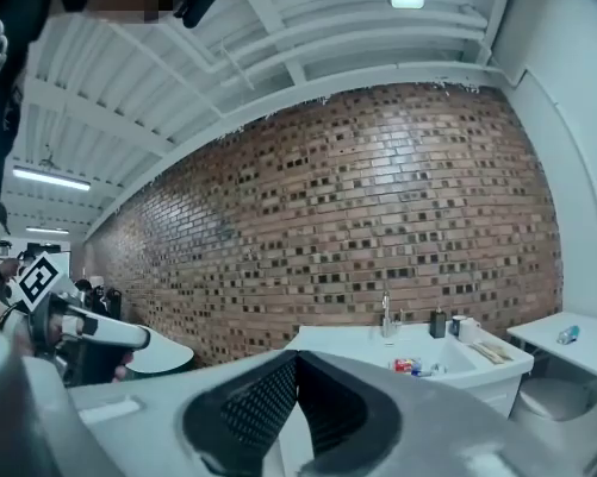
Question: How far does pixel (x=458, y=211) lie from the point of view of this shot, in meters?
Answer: Somewhere near 0.833 m.

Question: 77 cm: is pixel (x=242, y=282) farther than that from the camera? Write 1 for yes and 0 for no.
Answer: 1

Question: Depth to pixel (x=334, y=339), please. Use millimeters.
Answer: 870 mm.

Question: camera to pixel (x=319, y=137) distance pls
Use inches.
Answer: Close to 46.6 in.

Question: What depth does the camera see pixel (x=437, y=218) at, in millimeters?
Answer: Maybe 869 mm.

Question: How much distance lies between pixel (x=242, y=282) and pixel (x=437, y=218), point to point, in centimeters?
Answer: Somewhere around 130.6 cm.

